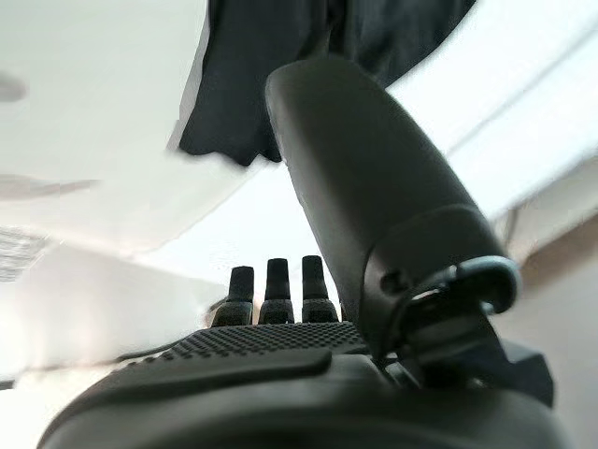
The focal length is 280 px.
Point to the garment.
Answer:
(270,65)

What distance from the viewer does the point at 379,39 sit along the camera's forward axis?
14.80 inches

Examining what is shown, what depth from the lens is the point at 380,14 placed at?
34.9 centimetres
